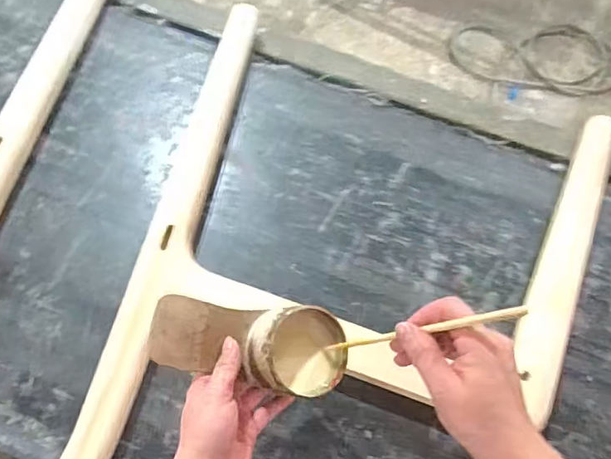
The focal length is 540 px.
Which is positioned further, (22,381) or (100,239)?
(100,239)

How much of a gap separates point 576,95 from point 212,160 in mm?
1366

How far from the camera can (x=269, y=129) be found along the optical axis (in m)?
0.733

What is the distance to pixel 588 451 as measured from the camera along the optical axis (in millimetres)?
570

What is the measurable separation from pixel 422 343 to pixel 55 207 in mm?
501

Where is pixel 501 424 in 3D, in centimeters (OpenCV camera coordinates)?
(12.8, 12.9, 34.3)

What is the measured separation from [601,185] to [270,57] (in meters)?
0.461

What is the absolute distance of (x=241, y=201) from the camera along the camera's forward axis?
68.6 centimetres

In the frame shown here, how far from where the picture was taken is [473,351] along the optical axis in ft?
1.170

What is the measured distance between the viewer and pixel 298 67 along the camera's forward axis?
0.787 meters

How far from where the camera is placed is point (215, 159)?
2.279ft

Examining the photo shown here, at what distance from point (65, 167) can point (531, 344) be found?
601mm

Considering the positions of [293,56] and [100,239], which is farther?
[293,56]

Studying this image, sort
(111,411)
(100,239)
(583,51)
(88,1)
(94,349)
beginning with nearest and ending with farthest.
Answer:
(111,411) < (94,349) < (100,239) < (88,1) < (583,51)

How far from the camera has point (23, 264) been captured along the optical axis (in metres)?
0.637

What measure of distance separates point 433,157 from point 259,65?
0.876 ft

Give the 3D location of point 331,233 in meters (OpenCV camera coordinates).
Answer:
(0.031, 0.010, 0.673)

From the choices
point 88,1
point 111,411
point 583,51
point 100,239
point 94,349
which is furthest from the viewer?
point 583,51

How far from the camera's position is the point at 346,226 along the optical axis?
67.7 cm

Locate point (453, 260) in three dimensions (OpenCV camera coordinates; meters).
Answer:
(0.179, 0.042, 0.663)

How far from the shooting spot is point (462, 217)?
0.686m

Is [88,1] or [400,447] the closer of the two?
[400,447]

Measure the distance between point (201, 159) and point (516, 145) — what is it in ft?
1.342
